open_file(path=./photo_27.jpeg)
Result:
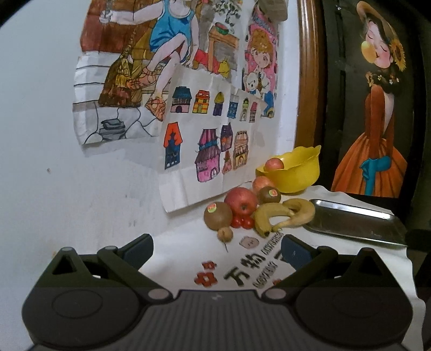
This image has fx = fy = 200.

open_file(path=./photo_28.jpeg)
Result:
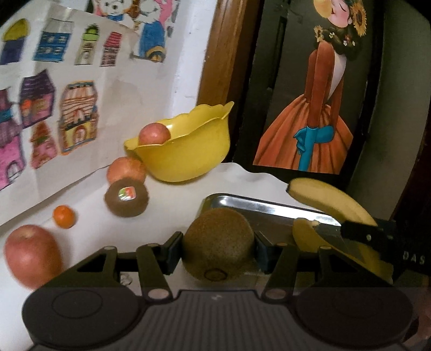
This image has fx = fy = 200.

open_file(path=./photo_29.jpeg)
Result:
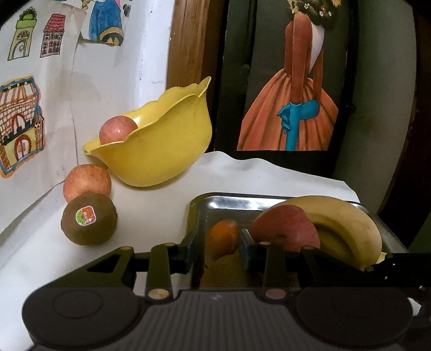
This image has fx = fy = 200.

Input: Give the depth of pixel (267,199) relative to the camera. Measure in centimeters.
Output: around 28.0 centimetres
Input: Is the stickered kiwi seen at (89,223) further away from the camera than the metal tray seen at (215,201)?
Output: no
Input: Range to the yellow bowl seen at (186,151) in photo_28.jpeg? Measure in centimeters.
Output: around 30.5 centimetres
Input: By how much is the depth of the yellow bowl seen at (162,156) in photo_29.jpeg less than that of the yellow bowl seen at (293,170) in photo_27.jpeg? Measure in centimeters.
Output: 29.7 centimetres
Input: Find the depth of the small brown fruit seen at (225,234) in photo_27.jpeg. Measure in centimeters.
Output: around 34.7 centimetres
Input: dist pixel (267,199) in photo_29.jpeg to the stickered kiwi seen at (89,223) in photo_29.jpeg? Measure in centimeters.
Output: around 22.8 centimetres
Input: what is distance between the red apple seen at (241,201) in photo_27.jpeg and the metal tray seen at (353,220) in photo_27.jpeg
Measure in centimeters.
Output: around 32.5 centimetres
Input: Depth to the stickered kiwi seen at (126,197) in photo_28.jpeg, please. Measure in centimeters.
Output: around 24.7 centimetres
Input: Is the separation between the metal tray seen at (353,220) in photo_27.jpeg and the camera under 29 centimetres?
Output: no
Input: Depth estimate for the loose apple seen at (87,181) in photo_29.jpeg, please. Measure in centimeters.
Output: around 19.9 centimetres
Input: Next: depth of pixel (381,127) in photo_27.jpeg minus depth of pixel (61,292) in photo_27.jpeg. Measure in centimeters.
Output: around 74.8 centimetres
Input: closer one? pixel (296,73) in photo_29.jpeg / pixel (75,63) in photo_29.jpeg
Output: pixel (75,63) in photo_29.jpeg
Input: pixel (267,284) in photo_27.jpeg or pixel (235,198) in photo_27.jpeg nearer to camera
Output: pixel (267,284) in photo_27.jpeg
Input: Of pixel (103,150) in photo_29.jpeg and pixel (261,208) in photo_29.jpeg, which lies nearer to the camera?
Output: pixel (103,150) in photo_29.jpeg
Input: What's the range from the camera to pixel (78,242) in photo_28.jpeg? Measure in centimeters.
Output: around 20.1 centimetres
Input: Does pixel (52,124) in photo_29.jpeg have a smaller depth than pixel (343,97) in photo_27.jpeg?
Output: yes
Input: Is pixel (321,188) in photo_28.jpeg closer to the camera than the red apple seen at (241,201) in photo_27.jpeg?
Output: yes
